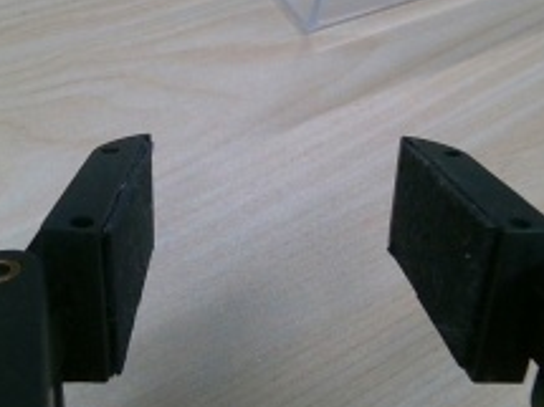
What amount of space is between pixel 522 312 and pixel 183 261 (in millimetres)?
80

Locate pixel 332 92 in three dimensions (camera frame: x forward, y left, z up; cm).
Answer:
(17.4, -1.9, 3.5)

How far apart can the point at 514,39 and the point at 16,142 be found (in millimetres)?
172

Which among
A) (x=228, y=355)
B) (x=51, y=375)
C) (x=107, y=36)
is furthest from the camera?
(x=107, y=36)

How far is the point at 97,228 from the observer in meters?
0.072

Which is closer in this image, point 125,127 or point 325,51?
point 125,127

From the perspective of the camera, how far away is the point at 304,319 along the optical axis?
0.441 ft

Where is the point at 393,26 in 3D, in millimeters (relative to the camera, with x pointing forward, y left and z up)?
(194, -43, 63)

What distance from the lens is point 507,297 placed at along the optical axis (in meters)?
0.080

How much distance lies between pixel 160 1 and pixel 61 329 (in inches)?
5.49

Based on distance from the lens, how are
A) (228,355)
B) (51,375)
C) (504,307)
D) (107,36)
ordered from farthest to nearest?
(107,36), (228,355), (504,307), (51,375)

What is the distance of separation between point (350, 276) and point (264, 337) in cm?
2.8

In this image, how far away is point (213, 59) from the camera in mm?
173

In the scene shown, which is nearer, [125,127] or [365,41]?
[125,127]

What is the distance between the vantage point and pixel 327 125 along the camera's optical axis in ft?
0.547

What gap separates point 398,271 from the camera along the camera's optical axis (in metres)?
0.145

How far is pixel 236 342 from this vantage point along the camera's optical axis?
0.129 m

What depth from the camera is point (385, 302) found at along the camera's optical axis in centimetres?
14.0

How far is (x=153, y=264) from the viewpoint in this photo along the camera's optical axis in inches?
5.35

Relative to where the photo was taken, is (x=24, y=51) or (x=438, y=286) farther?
(x=24, y=51)

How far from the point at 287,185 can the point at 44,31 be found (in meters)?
0.093

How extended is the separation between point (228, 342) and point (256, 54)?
0.095 m

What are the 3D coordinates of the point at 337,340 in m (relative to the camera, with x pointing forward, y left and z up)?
(0.133, -0.015, -0.032)
